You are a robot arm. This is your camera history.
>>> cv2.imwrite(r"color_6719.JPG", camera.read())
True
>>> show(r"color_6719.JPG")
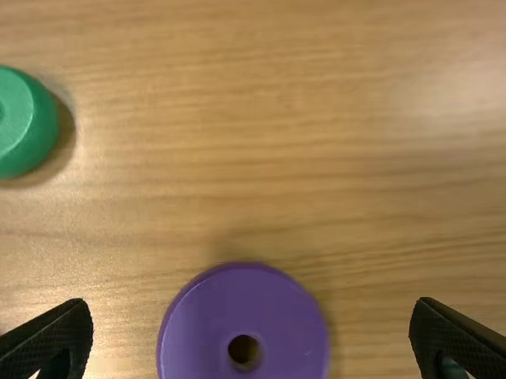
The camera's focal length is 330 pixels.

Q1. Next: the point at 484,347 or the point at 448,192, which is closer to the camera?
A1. the point at 484,347

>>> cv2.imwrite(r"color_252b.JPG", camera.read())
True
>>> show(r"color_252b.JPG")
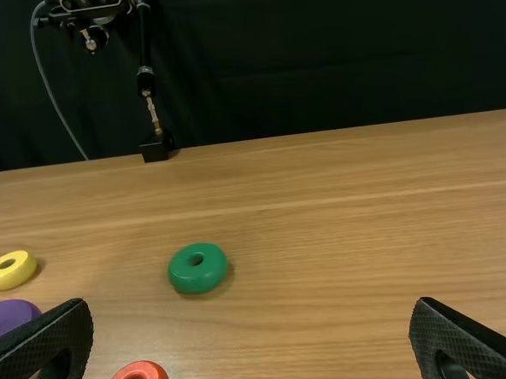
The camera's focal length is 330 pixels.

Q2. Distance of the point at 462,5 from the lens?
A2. 583 millimetres

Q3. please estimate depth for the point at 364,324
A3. 256 millimetres

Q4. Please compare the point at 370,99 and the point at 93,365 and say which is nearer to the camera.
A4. the point at 93,365

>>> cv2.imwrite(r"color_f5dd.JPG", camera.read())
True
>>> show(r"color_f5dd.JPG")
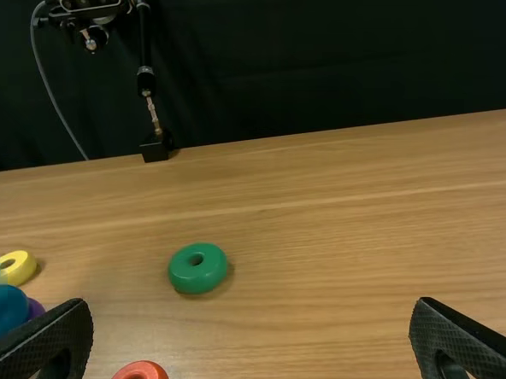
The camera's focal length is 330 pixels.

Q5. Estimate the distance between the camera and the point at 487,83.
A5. 645 millimetres

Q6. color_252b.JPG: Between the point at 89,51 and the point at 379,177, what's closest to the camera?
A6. the point at 379,177

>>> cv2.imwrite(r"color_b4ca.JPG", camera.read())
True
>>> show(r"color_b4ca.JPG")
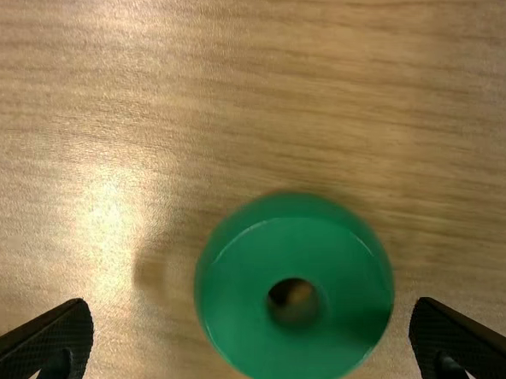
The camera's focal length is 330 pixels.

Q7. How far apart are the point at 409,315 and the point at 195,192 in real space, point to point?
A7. 81 millimetres

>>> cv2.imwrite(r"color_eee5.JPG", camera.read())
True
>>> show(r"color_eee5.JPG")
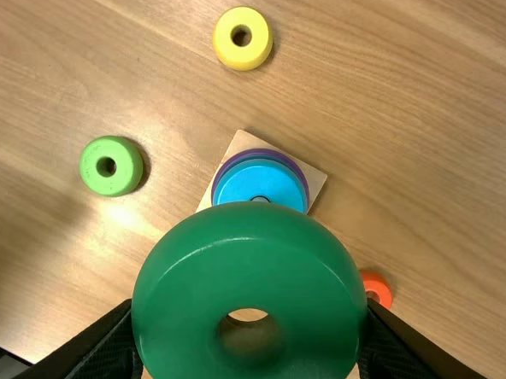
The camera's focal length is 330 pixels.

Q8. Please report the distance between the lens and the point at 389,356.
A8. 73 millimetres

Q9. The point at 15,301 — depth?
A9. 317 millimetres

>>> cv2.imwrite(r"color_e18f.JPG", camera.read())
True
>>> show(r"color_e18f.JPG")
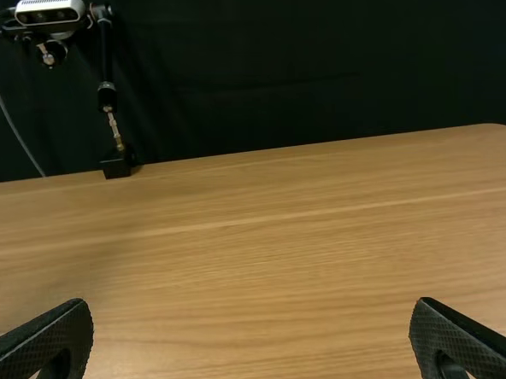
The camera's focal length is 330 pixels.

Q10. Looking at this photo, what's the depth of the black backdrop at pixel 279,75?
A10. 662 millimetres

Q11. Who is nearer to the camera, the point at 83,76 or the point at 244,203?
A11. the point at 244,203

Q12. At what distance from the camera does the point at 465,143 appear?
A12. 552 millimetres

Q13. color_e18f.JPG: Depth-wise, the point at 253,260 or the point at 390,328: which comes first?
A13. the point at 390,328

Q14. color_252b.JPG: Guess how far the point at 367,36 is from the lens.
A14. 616 millimetres

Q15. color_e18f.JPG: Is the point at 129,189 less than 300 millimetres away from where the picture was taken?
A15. nope

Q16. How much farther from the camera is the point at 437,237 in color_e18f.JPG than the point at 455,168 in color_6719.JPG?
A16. 166 millimetres

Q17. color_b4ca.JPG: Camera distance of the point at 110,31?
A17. 99 millimetres

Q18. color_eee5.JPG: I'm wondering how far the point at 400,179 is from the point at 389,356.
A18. 245 millimetres

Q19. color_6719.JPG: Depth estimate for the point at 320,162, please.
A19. 184 millimetres

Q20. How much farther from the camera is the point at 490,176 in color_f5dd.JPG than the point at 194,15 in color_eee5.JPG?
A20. 124 millimetres

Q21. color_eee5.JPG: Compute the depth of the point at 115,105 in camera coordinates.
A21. 293 millimetres

